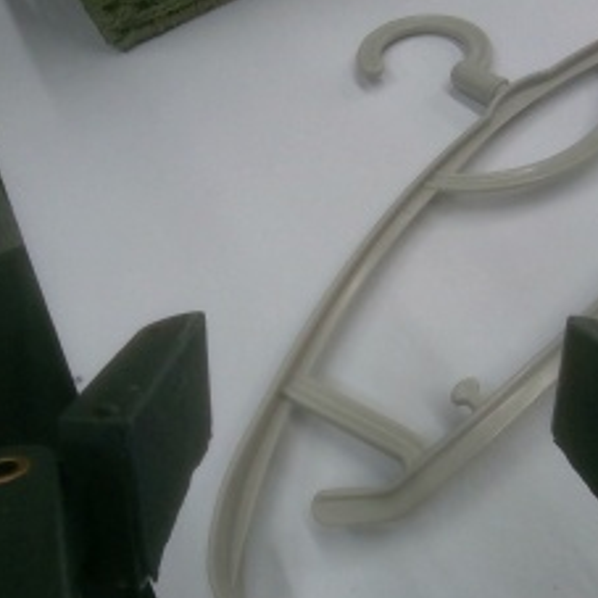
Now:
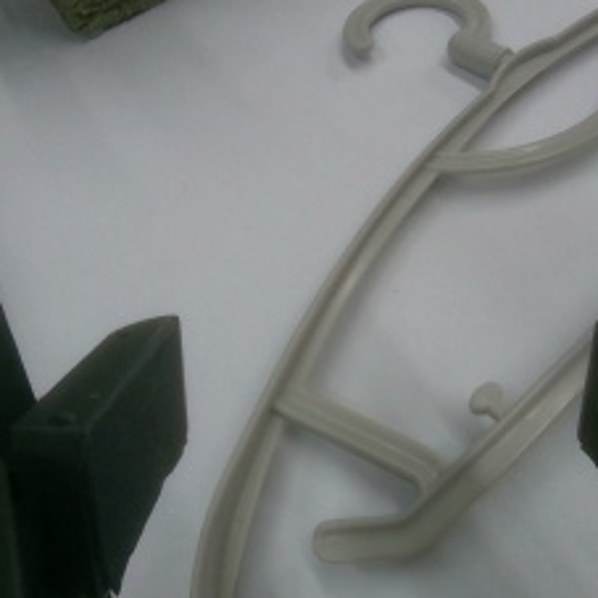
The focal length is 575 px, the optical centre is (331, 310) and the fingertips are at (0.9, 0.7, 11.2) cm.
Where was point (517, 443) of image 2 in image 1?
[490, 430]
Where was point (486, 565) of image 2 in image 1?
[459, 533]
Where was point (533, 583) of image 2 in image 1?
[498, 549]
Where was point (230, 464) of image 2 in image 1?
[243, 439]
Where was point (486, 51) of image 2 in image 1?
[485, 80]
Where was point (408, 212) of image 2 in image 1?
[407, 225]
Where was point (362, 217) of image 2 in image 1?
[366, 228]
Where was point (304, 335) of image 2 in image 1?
[311, 331]
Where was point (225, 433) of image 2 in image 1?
[239, 412]
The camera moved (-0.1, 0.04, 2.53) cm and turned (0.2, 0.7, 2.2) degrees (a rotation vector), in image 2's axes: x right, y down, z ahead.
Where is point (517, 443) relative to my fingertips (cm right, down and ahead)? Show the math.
Same point in image 1: (490, 430)
Lens distortion: small
Without the rotation = (490, 430) rotated by (-0.2, -0.7, -2.2) degrees = (487, 426)
Disparity in x = 487 - 517 = -30 px
Pixels from centre = 487 - 331 = 156 px
Depth = (focal length * move right - pixels from centre * move ahead) / disparity = (575 * (-0.1) - 156 * 2.53) / (-30) = (-57.5 - 394.68) / (-30) = -452.18 / (-30) = 15.1 cm
Right of the camera = (x - centre x) * depth / focal length = (517 - 331) * 15.1 / 575 = 4.9 cm
Down from the camera = (y - centre y) * depth / focal length = (443 - 310) * 15.1 / 575 = 3.5 cm
From the fingertips = (right, down, depth) - fingertips = (4.9, 3.5, 15.1) - (0.9, 0.7, 11.2) = (4.0, 2.8, 3.9) cm
Is that point where the fingertips would close? no
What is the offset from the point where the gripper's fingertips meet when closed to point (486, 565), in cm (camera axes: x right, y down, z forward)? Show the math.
Same point in image 1: (459, 533)
Lens distortion: small
Without the rotation = (459, 533) rotated by (-0.2, -0.7, -2.2) degrees = (460, 530)
Disparity in y = 530 - 565 = -35 px
Pixels from centre = 530 - 310 = 220 px
Depth = (focal length * move down - pixels from centre * move ahead) / disparity = (575 * 0.04 - 220 * 2.53) / (-35) = (23 - 556.6) / (-35) = -533.6 / (-35) = 15.2 cm
Right of the camera = (x - centre x) * depth / focal length = (486 - 331) * 15.2 / 575 = 4.1 cm
Down from the camera = (y - centre y) * depth / focal length = (565 - 310) * 15.2 / 575 = 6.7 cm
From the fingertips = (right, down, depth) - fingertips = (4.1, 6.7, 15.2) - (0.9, 0.7, 11.2) = (3.2, 6.0, 4.0) cm
Is that point where the fingertips would close? no
